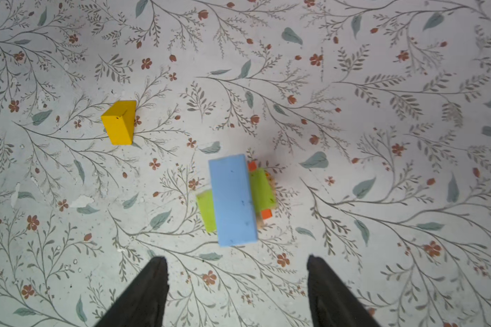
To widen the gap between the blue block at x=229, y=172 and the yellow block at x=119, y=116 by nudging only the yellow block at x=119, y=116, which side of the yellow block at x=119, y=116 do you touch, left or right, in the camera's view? right
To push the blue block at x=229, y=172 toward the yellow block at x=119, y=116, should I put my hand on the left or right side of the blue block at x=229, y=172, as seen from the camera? right
